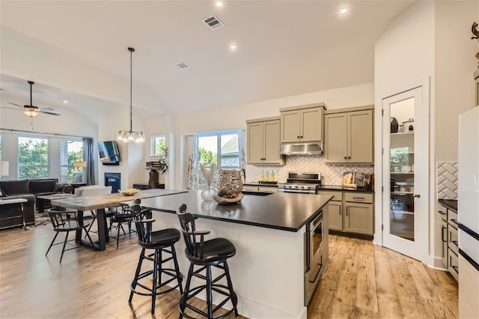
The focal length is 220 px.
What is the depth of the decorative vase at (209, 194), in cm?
254.9
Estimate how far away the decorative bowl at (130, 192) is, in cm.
411.7
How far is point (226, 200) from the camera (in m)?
2.350
